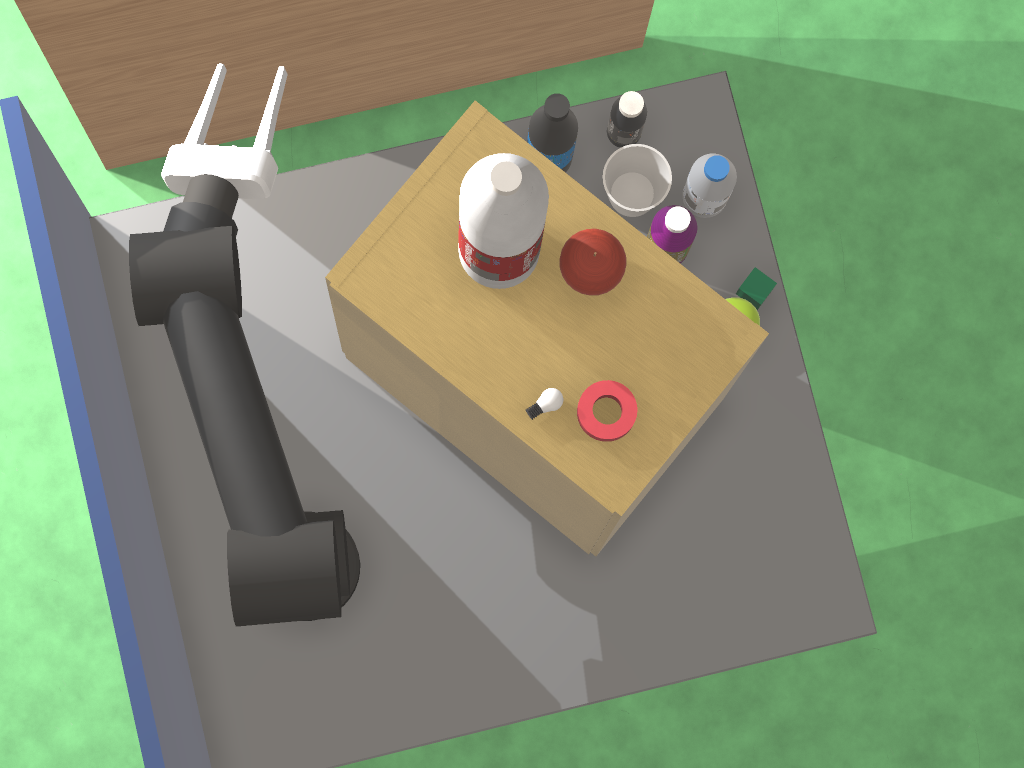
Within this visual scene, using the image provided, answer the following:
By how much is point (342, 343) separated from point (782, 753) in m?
1.104

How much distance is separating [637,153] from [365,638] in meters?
0.691

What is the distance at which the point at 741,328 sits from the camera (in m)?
2.616

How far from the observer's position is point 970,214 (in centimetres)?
381.6

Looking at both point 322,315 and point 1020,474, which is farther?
point 1020,474

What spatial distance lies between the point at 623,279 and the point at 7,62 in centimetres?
155.3

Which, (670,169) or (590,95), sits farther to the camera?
(590,95)

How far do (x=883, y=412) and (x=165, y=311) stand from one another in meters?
1.511

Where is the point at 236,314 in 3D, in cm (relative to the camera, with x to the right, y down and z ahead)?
(-29.5, -7.4, 260.0)

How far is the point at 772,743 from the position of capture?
12.040 feet

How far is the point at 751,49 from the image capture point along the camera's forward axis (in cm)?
385.1

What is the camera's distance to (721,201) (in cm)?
301.6

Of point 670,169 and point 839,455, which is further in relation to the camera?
point 839,455

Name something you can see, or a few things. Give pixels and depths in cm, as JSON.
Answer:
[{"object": "bulb", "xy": [546, 403], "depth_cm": 257.5}, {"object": "bottle", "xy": [554, 131], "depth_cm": 292.2}]

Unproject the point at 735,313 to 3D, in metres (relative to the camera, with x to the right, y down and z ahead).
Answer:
(0.241, -0.076, 2.619)

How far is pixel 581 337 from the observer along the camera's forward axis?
102.74 inches

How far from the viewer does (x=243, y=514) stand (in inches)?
98.94

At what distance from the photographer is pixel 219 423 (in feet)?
8.322
